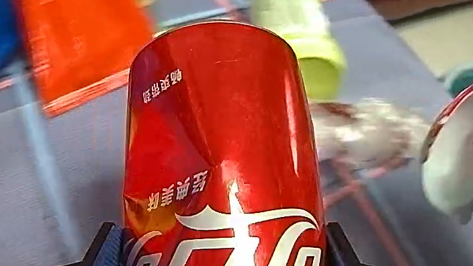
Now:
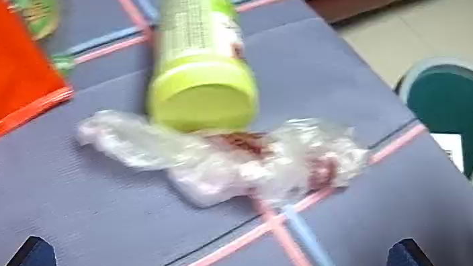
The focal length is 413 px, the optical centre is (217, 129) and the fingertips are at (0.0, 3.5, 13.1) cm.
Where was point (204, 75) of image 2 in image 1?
[305, 49]
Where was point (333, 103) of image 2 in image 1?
[398, 88]
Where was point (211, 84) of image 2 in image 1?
[311, 57]
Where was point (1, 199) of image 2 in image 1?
[104, 154]
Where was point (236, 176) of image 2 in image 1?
[332, 138]
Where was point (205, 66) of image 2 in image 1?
[305, 42]
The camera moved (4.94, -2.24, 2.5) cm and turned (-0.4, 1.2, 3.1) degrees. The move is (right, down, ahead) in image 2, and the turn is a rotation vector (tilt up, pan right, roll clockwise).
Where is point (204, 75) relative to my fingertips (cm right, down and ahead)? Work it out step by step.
In image 1: (305, 49)
Lens distortion: small
Without the rotation = (305, 49) rotated by (0.4, -1.2, -3.1) degrees = (292, 42)
Disparity in x = 292 - 204 = 88 px
Pixels from centre = 292 - 217 = 75 px
Depth = (focal length × move right - pixels from centre × move ahead) / disparity = (413 × 4.94 - 75 × 2.5) / 88 = (2040.22 - 187.5) / 88 = 1852.72 / 88 = 21.1 cm
Right of the camera = (x - centre x) × depth / focal length = (204 - 217) × 21.1 / 413 = -0.7 cm
Down from the camera = (y - centre y) × depth / focal length = (75 - 129) × 21.1 / 413 = -2.8 cm
From the fingertips = (right, down, depth) - fingertips = (-0.7, -2.8, 21.1) - (0.0, 3.5, 13.1) = (-0.7, -6.3, 8.0) cm
Between the fingers? no
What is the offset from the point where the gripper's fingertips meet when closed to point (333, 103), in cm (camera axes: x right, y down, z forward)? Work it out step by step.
In image 1: (398, 88)
Lens distortion: too large to triangulate
Depth by eye ≈ 27.5 cm
Right of the camera ≈ 7.9 cm
Down from the camera ≈ -1.7 cm
From the fingertips = (right, down, depth) - fingertips = (7.9, -1.7, 27.5) - (0.0, 3.5, 13.1) = (7.9, -5.2, 14.4) cm
Between the fingers? no
